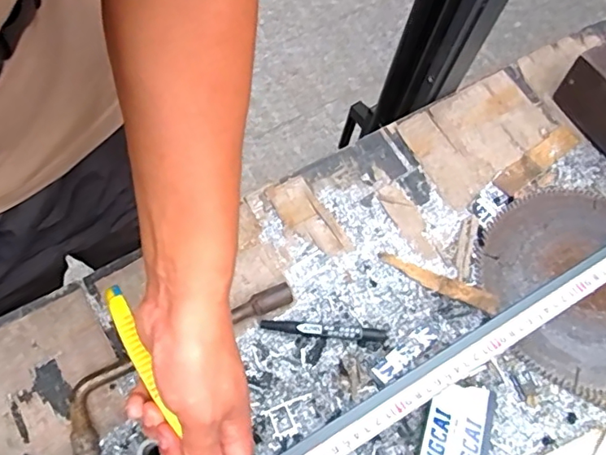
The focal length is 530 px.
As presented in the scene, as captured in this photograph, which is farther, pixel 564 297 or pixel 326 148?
pixel 326 148

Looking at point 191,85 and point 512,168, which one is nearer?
point 191,85

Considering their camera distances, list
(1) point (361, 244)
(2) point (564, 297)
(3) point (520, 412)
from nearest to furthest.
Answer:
(2) point (564, 297) < (3) point (520, 412) < (1) point (361, 244)

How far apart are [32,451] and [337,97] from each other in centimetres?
133.1

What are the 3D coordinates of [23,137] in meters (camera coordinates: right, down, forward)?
(-0.240, -0.077, 0.455)

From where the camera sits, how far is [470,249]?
62.6 centimetres

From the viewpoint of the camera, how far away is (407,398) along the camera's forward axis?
0.427 meters

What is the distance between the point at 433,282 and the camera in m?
0.604

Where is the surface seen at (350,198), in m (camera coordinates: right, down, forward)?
(0.057, -0.035, 0.640)

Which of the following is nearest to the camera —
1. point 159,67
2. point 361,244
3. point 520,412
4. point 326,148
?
point 159,67

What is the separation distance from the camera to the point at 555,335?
1.894 feet

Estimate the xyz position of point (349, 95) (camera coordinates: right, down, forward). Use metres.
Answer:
(0.142, -0.402, 1.634)

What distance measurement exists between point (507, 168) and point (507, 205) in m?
0.050

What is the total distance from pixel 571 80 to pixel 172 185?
1.853ft

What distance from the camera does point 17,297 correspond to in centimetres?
67.2

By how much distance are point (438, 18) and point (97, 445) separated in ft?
1.849

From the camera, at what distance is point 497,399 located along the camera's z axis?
55.3cm

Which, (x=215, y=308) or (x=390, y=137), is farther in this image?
(x=390, y=137)

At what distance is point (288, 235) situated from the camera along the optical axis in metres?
0.615

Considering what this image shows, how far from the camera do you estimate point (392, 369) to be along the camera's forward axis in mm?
545

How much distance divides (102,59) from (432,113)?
40.5cm

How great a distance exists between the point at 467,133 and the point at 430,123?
49 millimetres

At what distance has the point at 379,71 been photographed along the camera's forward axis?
1.663 m
